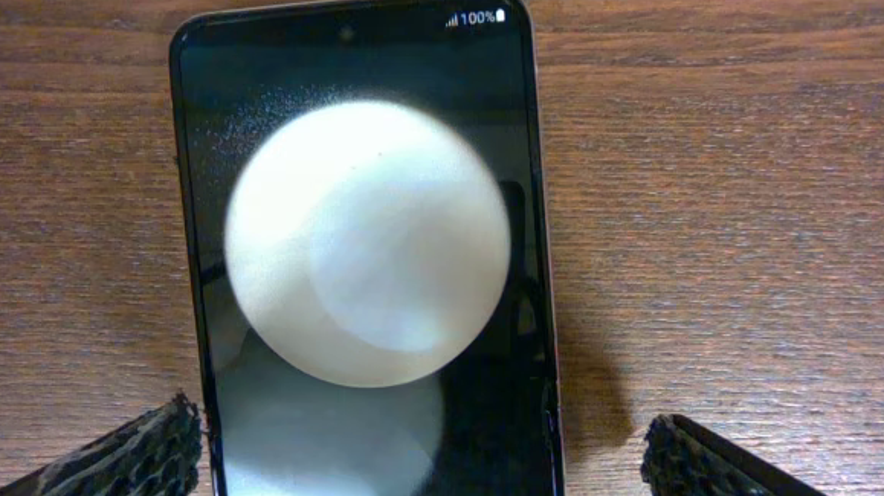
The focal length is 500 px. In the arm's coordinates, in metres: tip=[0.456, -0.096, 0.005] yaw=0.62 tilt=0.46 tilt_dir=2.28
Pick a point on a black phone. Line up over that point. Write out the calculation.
Black phone: pixel (478, 421)
Spot straight below the gripper: (430, 421)
Error right in the picture ~ 0.010 m
Error up in the picture ~ 0.000 m
Picture right, in the arm's axes = (cos(yaw), sin(yaw)) = (cos(0.62), sin(0.62)) = (0.814, 0.581)
Picture up, in the arm's axes = (-sin(yaw), cos(yaw)) = (-0.581, 0.814)
Move = error right * picture right + error up * picture up = 0.010 * (0.814, 0.581) + 0.000 * (-0.581, 0.814) = (0.008, 0.006) m
Goal = tip + move = (0.456, -0.096) + (0.008, 0.006) = (0.464, -0.090) m
Distance to move = sqrt(0.008**2 + 0.006**2) = 0.010 m
Lined up already (within 0.02 m)? 0.010 < 0.02, so yes
